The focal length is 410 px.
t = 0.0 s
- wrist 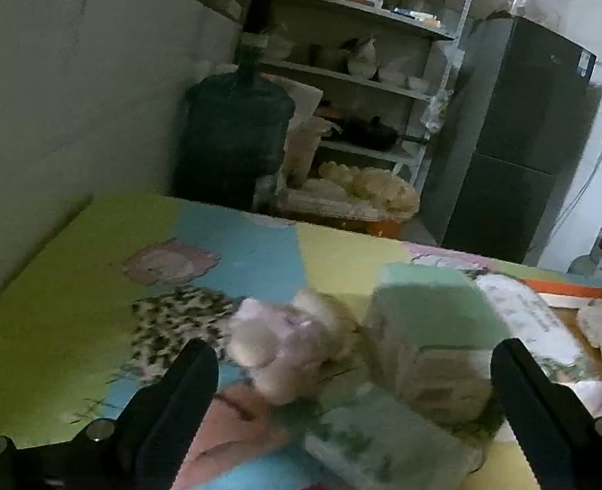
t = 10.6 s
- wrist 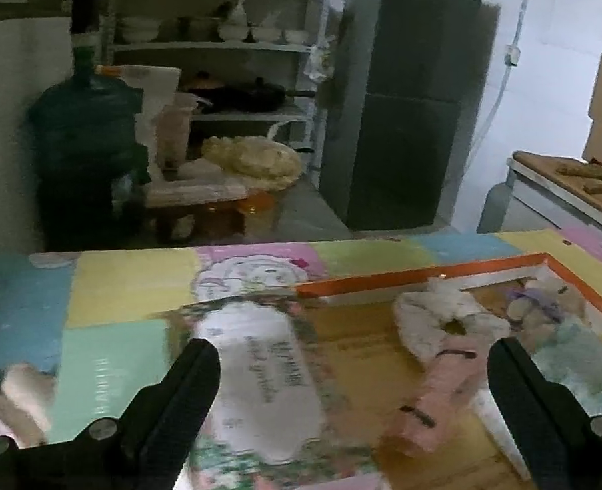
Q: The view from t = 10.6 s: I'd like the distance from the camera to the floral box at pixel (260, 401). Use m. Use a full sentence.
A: The camera's distance to the floral box at pixel (260, 401) comes out to 0.19 m.
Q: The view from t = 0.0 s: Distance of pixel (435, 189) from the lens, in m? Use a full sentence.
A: The camera sees pixel (435, 189) at a depth of 2.19 m.
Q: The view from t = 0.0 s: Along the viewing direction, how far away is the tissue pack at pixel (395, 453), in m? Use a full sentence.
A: Seen from the camera, the tissue pack at pixel (395, 453) lies at a depth of 0.18 m.
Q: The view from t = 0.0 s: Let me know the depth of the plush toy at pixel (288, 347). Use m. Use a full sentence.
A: Along the camera's viewing axis, the plush toy at pixel (288, 347) is 0.21 m out.
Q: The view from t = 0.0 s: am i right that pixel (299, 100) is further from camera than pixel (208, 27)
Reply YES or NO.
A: YES
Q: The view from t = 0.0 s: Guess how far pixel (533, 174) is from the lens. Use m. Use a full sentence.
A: Pixel (533, 174) sits 1.90 m from the camera.
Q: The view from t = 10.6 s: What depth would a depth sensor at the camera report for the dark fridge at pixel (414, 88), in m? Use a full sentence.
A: From the look of it, the dark fridge at pixel (414, 88) is 1.84 m from the camera.
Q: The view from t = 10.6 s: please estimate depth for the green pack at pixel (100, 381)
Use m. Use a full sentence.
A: The distance between the lens and the green pack at pixel (100, 381) is 0.18 m.
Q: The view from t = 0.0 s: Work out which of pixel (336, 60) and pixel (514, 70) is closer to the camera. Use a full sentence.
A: The nearer to the camera, of pixel (336, 60) and pixel (514, 70), is pixel (514, 70).
